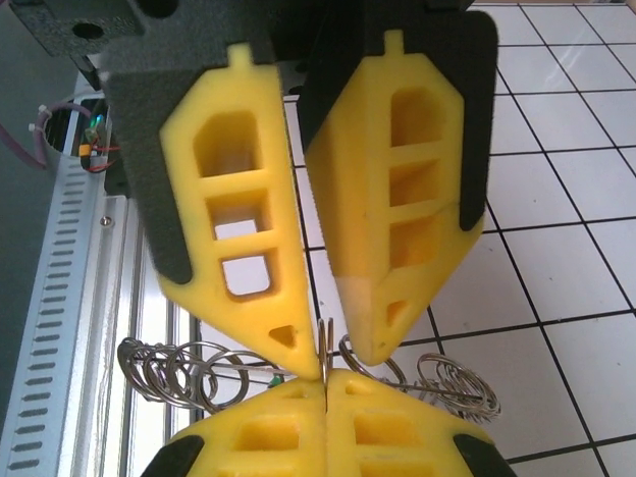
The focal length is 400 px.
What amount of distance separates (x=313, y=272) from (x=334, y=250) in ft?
0.87

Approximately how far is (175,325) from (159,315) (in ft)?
0.06

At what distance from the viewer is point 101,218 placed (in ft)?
1.22

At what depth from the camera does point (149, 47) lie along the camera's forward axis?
0.200ft

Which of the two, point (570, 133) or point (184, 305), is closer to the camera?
point (184, 305)

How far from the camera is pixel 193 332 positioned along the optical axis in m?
0.33

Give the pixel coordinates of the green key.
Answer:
(277, 382)

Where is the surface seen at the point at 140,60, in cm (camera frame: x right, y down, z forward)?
(-2.7, -2.7, 6.1)

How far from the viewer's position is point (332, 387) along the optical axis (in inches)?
3.11

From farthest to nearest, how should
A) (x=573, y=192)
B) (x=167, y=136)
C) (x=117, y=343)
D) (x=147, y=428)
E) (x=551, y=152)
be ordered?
(x=551, y=152) → (x=573, y=192) → (x=117, y=343) → (x=147, y=428) → (x=167, y=136)

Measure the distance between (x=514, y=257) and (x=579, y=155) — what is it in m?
0.19

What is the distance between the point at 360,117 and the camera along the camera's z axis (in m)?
0.07

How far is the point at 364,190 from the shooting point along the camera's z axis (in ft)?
0.25

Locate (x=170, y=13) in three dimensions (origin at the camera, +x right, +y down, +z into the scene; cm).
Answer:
(-2.3, -3.5, 6.2)

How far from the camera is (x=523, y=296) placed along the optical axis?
0.38 metres

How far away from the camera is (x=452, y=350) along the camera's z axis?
34.2 centimetres

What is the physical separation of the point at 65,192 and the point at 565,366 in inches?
19.02

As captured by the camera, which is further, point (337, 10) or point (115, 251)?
point (115, 251)
